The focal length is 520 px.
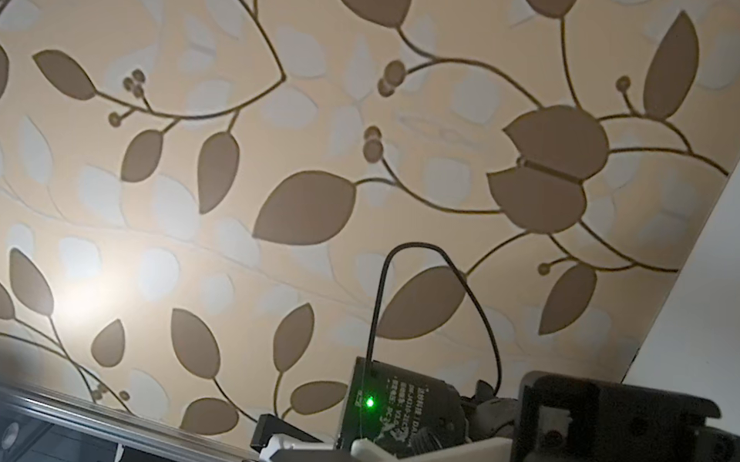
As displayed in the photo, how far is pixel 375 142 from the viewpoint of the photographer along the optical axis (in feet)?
2.25

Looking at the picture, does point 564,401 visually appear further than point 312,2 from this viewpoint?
No

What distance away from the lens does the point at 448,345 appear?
749 mm

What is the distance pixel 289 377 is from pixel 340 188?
0.28m

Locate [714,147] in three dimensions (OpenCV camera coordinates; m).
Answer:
(0.422, -0.090, 0.673)

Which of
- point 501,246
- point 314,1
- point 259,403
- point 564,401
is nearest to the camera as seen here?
point 564,401

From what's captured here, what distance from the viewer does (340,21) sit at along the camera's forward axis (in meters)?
0.65

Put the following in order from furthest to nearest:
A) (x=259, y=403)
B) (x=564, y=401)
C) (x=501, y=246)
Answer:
(x=259, y=403) > (x=501, y=246) > (x=564, y=401)

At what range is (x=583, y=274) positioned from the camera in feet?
2.35

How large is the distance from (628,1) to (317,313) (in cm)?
51.7

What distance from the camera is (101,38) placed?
0.67 meters

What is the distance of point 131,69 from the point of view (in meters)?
0.67

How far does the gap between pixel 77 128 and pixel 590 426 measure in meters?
0.71

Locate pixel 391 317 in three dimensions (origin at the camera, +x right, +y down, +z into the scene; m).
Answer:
(0.031, 0.119, 0.741)

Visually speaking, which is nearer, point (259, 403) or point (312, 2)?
point (312, 2)

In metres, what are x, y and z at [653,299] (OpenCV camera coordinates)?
(0.387, 0.091, 0.719)

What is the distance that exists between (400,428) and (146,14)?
0.60m

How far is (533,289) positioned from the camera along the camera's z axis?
0.72 metres

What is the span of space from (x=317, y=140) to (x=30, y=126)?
38.3cm

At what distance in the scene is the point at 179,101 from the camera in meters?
0.68

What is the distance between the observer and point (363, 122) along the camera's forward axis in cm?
68.0

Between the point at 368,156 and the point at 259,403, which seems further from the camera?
the point at 259,403

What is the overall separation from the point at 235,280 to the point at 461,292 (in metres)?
0.32
